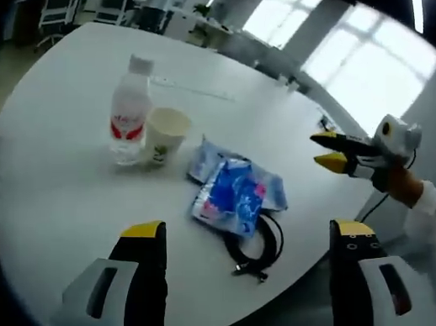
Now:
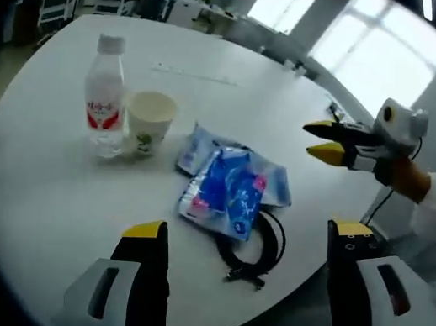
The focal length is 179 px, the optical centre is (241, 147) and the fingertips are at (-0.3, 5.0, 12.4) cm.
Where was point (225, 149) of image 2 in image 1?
[230, 160]
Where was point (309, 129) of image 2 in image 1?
[316, 140]
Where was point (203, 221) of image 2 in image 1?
[214, 222]
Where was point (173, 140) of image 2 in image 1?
[184, 152]
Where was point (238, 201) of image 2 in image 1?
[242, 205]
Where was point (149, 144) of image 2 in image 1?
[164, 154]
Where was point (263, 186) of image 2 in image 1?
[263, 192]
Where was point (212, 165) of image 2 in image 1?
[219, 175]
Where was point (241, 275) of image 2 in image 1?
[248, 269]
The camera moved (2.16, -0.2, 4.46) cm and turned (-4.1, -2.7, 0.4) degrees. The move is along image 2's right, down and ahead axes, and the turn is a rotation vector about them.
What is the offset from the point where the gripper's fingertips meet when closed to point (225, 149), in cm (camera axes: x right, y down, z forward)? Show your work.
Match in image 1: (230, 160)
Lens distortion: too large to triangulate
Estimated depth ≈ 31.6 cm
Right of the camera = (x - centre x) × depth / focal length = (225 - 241) × 31.6 / 179 = -2.8 cm
Down from the camera = (y - centre y) × depth / focal length = (149 - 147) × 31.6 / 179 = 0.4 cm
Offset = (right, down, depth) - fingertips = (-2.8, 0.4, 31.6) - (-0.3, 5.0, 12.4) = (-2.5, -4.6, 19.2) cm
Between the fingers? no
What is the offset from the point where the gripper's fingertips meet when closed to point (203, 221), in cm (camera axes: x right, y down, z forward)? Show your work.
Match in image 1: (214, 222)
Lens distortion: small
Without the rotation = (214, 222) rotated by (4.1, 2.7, -0.4) degrees = (224, 207)
Shift in x = 224 - 203 = 21 px
Pixels from centre = 224 - 241 = -17 px
Depth = (focal length × move right - pixels from centre × move ahead) / shift = (179 × 2.16 - (-17) × 4.46) / 21 = (386.64 - (-75.82)) / 21 = 462.46 / 21 = 22.0 cm
Right of the camera ≈ -5.1 cm
Down from the camera ≈ 10.0 cm
Offset = (right, down, depth) - fingertips = (-5.1, 10.0, 22.0) - (-0.3, 5.0, 12.4) = (-4.8, 5.0, 9.6) cm
Between the fingers? no
